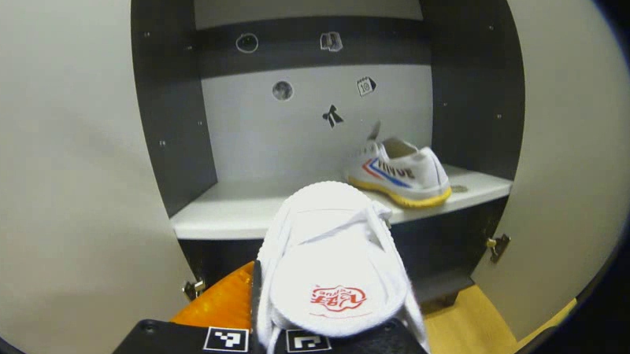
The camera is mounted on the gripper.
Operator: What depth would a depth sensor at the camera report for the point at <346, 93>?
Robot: 44.1 cm
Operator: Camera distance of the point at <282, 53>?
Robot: 38.4 cm
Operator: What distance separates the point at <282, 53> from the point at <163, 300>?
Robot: 46.1 cm
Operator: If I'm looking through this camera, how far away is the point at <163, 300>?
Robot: 22.6 cm
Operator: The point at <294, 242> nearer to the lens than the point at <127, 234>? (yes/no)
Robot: Yes
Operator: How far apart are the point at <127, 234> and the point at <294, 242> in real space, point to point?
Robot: 17.2 cm
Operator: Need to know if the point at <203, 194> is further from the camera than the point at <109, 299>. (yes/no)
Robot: Yes
